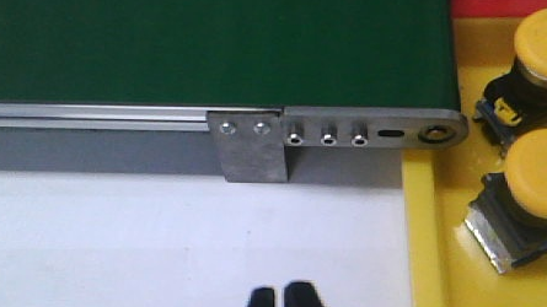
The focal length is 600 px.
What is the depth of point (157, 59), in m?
0.281
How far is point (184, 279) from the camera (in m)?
0.305
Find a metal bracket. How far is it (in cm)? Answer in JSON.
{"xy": [247, 138], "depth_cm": 28.3}
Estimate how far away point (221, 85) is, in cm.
27.2
